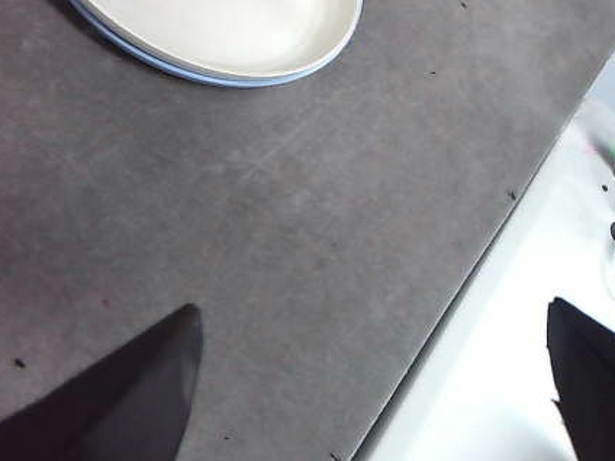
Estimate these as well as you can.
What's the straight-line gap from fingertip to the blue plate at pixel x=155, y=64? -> Close to 285 mm.
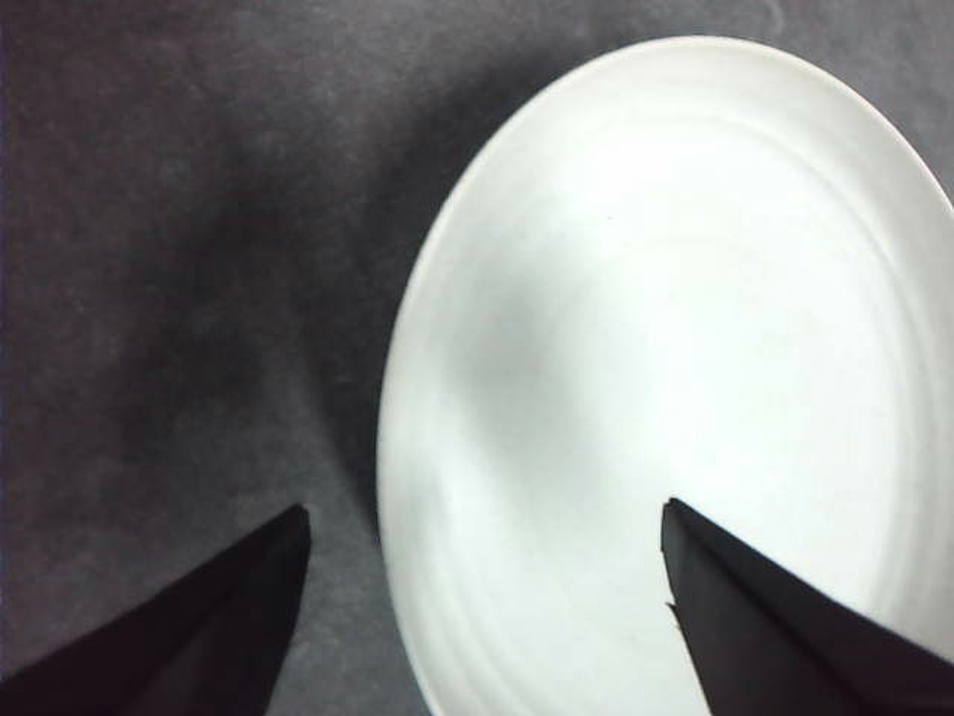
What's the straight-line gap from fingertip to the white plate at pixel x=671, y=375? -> Close to 91 mm.
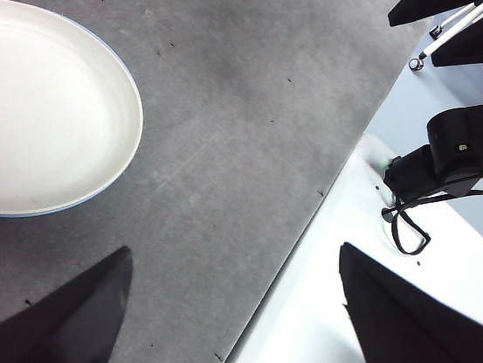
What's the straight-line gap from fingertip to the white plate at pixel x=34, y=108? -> Close to 283 mm.
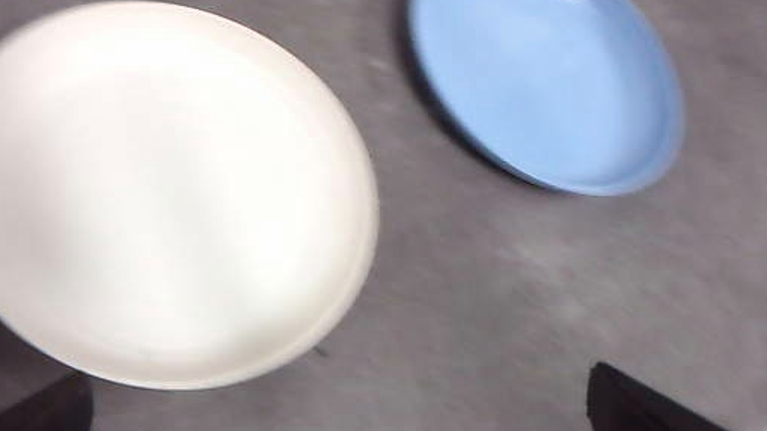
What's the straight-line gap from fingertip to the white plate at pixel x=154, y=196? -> Close to 243 mm.
